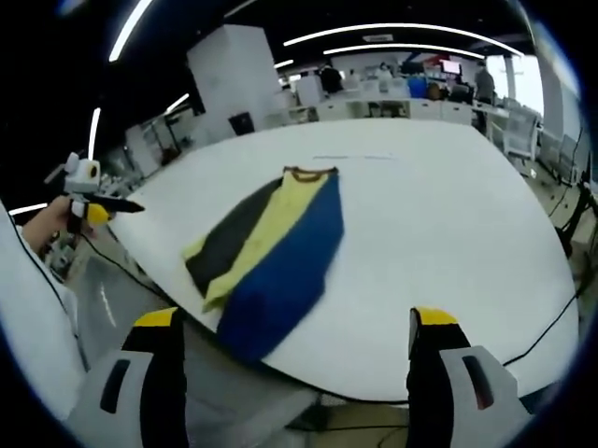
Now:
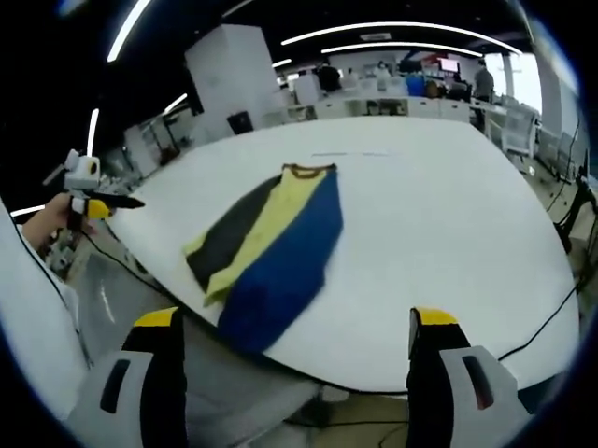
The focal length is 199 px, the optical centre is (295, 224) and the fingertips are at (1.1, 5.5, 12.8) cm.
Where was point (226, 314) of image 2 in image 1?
[224, 321]
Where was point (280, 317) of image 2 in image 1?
[280, 324]
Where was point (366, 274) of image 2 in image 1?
[367, 281]
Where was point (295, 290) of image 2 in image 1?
[295, 297]
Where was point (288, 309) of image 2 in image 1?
[287, 316]
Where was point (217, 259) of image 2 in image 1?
[216, 264]
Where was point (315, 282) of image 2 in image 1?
[315, 289]
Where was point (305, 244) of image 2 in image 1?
[305, 249]
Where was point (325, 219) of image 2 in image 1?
[326, 224]
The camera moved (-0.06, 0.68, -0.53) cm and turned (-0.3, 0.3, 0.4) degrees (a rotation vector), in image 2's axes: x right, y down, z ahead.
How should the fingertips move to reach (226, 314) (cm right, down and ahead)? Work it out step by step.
Same point in image 1: (224, 321)
Lens distortion: too large to triangulate
Depth ≈ 23.8 cm
Right of the camera ≈ -9.4 cm
Down from the camera ≈ 12.1 cm
Offset = (right, down, depth) - fingertips = (-9.4, 12.1, 23.8) - (1.1, 5.5, 12.8) = (-10.5, 6.6, 11.0) cm
Between the fingers? no
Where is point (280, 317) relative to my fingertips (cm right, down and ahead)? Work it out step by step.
Same point in image 1: (280, 324)
Lens distortion: small
Without the rotation = (280, 324) rotated by (0.3, -0.3, -0.4) degrees = (280, 323)
Shift in y = 323 - 317 = 6 px, too small to triangulate
Depth ≈ 22.5 cm
Right of the camera ≈ -1.8 cm
Down from the camera ≈ 11.4 cm
Offset = (right, down, depth) - fingertips = (-1.8, 11.4, 22.5) - (1.1, 5.5, 12.8) = (-2.9, 5.9, 9.7) cm
Between the fingers? no
